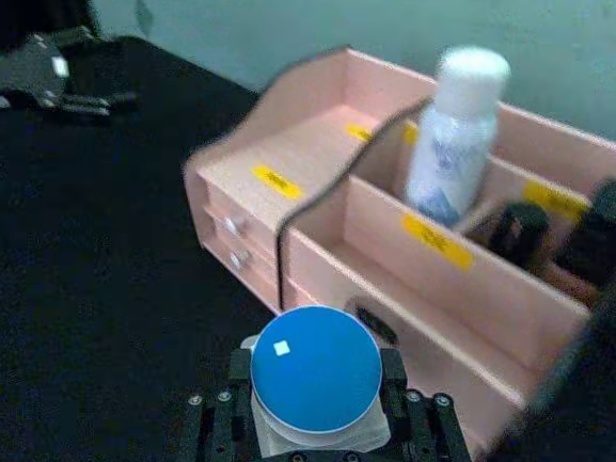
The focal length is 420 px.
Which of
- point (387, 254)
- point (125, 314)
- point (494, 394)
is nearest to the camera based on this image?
point (494, 394)

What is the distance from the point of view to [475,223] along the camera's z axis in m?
0.27

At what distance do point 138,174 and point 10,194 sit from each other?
0.14 meters

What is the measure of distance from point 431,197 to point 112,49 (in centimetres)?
33.4

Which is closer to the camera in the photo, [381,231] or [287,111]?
[381,231]

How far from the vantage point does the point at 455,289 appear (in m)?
0.27

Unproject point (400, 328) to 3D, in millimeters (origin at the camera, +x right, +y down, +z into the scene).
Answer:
(51, 53, 230)

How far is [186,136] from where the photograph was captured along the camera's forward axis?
0.54 m

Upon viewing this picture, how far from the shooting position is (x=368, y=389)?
145 mm

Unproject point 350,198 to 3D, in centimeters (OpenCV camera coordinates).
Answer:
(3.0, -2.3, 30.1)

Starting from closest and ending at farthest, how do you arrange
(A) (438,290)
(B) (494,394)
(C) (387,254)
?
(B) (494,394) → (A) (438,290) → (C) (387,254)

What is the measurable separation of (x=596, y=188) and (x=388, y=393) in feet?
0.76

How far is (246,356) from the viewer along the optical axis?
0.15 m

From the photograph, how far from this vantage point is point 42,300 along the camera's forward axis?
340mm

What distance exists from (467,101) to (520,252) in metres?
0.09

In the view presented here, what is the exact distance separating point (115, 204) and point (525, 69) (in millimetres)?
410

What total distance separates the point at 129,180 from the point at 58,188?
7.6 cm

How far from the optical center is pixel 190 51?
718mm

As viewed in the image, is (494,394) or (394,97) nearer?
(494,394)

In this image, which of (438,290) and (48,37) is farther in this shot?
(48,37)

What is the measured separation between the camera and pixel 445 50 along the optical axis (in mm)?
404

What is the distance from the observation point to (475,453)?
0.23 meters

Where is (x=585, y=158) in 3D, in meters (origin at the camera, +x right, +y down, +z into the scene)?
(0.182, -0.048, 0.279)
